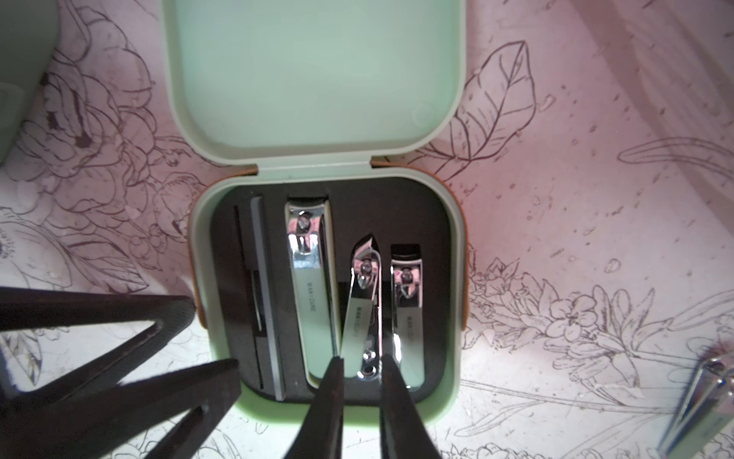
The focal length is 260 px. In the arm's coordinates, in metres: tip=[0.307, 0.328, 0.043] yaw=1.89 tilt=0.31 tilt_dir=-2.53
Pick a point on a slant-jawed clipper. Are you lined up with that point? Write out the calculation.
Slant-jawed clipper: pixel (364, 303)
Where the gripper would land: (366, 343)
Error right in the picture ≈ -0.001 m
Error up in the picture ≈ 0.018 m
Picture right, in the arm's axes = (cos(yaw), sin(yaw)) = (cos(1.89), sin(1.89)) = (-0.314, 0.949)
Picture up, in the arm's axes = (-sin(yaw), cos(yaw)) = (-0.949, -0.314)
Move = error right · picture right + error up · picture up = -0.001 · (-0.314, 0.949) + 0.018 · (-0.949, -0.314) = (-0.017, -0.007) m
Target = tip + move = (0.307, 0.328) + (-0.017, -0.007) = (0.290, 0.321) m
Distance to move = √((-0.017)² + (-0.007)²) = 0.018 m
Lined up (within 0.02 m)? 0.018 < 0.02, so yes
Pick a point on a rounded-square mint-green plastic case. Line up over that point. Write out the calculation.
Rounded-square mint-green plastic case: pixel (457, 278)
Where the gripper would land: (366, 343)
Error right in the picture ≈ 0.035 m
Error up in the picture ≈ 0.030 m
Picture right, in the arm's axes = (cos(yaw), sin(yaw)) = (cos(1.89), sin(1.89)) = (-0.314, 0.949)
Picture up, in the arm's axes = (-sin(yaw), cos(yaw)) = (-0.949, -0.314)
Move = error right · picture right + error up · picture up = 0.035 · (-0.314, 0.949) + 0.030 · (-0.949, -0.314) = (-0.039, 0.024) m
Target = tip + move = (0.307, 0.328) + (-0.039, 0.024) = (0.268, 0.352) m
Distance to move = √((-0.039)² + 0.024²) = 0.046 m
Lined up before the move (within 0.02 m)? 0.046 ≥ 0.02, so no
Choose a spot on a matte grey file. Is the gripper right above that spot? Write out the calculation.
Matte grey file: pixel (264, 303)
Where the gripper would land: (366, 343)
Error right in the picture ≈ -0.044 m
Error up in the picture ≈ 0.016 m
Picture right, in the arm's axes = (cos(yaw), sin(yaw)) = (cos(1.89), sin(1.89)) = (-0.314, 0.949)
Picture up, in the arm's axes = (-sin(yaw), cos(yaw)) = (-0.949, -0.314)
Move = error right · picture right + error up · picture up = -0.044 · (-0.314, 0.949) + 0.016 · (-0.949, -0.314) = (-0.001, -0.047) m
Target = tip + move = (0.307, 0.328) + (-0.001, -0.047) = (0.306, 0.281) m
Distance to move = √((-0.001)² + (-0.047)²) = 0.047 m
Lined up (within 0.02 m)? 0.047 ≥ 0.02, so no
